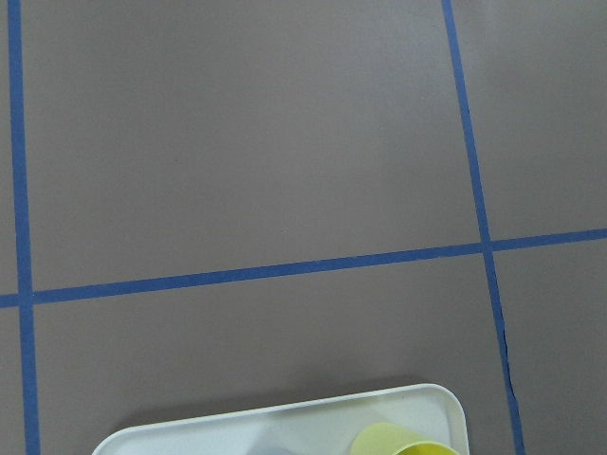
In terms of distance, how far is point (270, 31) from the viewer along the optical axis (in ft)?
1.347

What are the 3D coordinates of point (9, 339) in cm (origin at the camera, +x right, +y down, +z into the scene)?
(-22.5, 8.4, 33.6)

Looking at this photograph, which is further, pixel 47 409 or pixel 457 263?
pixel 457 263

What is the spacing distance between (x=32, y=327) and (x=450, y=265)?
358 millimetres

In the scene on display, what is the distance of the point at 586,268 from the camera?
0.441 metres

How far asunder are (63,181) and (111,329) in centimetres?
12.6

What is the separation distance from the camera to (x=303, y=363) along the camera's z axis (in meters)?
0.376

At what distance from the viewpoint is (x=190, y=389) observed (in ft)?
1.169

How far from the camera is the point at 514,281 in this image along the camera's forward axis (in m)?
0.424

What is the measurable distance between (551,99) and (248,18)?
1.051 feet

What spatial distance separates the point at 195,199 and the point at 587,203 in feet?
1.282

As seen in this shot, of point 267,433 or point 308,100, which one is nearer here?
point 267,433

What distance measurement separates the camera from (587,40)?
0.480m

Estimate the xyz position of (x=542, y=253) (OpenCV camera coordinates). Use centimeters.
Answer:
(23.5, 2.3, 43.4)

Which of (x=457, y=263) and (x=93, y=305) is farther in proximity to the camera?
(x=457, y=263)

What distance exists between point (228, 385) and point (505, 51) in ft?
1.396

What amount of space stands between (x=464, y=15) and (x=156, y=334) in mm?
428

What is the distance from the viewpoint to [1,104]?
35.7 centimetres

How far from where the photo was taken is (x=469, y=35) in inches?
17.77

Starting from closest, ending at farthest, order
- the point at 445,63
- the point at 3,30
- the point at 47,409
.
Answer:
the point at 47,409, the point at 3,30, the point at 445,63

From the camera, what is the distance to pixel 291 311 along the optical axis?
380 millimetres

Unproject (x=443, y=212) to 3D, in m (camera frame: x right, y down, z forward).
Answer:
(0.132, -0.017, 0.419)

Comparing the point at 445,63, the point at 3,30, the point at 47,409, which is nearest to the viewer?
the point at 47,409
